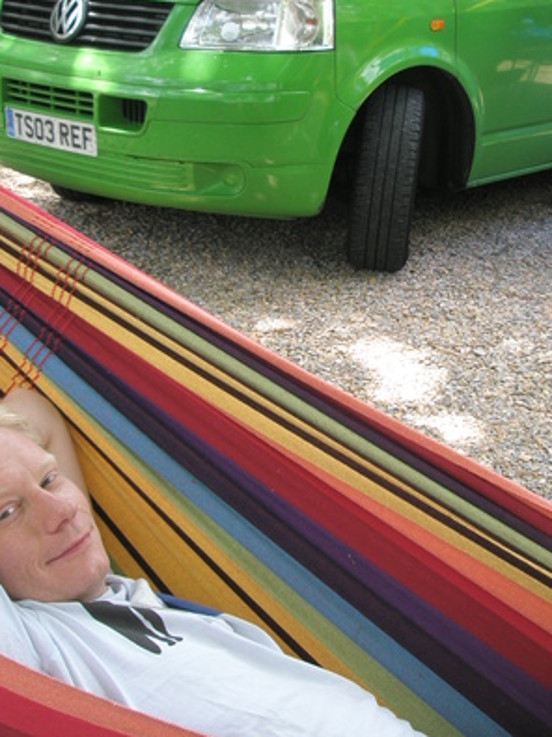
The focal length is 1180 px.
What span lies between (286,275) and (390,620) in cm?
259

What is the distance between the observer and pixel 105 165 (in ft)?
13.1

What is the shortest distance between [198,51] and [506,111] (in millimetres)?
1307

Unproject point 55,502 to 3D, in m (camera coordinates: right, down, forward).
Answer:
(-0.32, 0.20, 1.74)

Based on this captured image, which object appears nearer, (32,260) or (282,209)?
(32,260)

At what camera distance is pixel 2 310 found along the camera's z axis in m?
2.27

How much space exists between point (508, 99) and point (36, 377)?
2.80 meters

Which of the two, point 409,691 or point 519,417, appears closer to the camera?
point 409,691

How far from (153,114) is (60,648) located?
251cm

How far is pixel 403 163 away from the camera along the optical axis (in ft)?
13.3

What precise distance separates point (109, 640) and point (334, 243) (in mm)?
3178

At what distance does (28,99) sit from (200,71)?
78 centimetres

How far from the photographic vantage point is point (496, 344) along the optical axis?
3737 mm

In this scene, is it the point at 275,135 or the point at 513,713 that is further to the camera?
the point at 275,135

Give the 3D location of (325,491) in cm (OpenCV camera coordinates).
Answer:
(8, 19, 186)

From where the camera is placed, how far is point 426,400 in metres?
3.33

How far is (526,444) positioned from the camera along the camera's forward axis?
3.08 meters

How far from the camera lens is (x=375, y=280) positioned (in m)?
4.22

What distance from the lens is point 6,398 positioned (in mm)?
2137

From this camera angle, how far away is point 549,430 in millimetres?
3167

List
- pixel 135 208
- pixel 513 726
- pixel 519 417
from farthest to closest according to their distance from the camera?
pixel 135 208 → pixel 519 417 → pixel 513 726

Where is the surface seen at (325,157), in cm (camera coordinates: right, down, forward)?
(16, -70, 386)

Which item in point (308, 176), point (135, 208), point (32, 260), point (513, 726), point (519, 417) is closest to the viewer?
point (513, 726)
